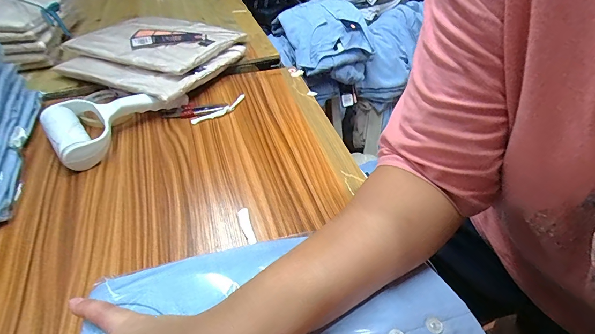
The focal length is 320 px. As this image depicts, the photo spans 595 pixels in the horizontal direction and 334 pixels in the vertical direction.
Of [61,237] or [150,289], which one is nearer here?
[150,289]

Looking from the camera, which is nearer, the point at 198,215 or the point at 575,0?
the point at 575,0

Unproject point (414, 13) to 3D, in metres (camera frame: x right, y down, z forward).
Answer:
(0.375, -0.492, 1.019)

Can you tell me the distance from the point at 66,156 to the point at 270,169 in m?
0.24

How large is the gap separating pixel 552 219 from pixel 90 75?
0.62 metres

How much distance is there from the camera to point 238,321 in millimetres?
170

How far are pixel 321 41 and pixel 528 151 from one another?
0.68 metres

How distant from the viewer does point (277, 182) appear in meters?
0.41

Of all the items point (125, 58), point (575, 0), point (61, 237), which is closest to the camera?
point (575, 0)

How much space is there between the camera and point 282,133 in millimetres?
487

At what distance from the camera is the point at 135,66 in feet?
1.69

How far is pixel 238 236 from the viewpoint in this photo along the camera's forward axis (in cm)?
35.0

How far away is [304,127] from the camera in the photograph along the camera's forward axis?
495 millimetres

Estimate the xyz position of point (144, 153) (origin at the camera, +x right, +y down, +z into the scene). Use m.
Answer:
(-0.211, -0.018, 0.441)

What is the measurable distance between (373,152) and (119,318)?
1.03 meters

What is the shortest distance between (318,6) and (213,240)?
0.73m

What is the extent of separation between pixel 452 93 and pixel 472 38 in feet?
0.12

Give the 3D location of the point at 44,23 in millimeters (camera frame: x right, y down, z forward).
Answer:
(-450, -256, 568)

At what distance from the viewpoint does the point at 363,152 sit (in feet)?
3.83

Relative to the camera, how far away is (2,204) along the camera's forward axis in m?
0.35

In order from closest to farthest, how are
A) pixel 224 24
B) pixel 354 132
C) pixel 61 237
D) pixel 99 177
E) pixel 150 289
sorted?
pixel 150 289 → pixel 61 237 → pixel 99 177 → pixel 224 24 → pixel 354 132

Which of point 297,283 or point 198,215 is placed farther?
point 198,215

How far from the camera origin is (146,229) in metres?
0.35
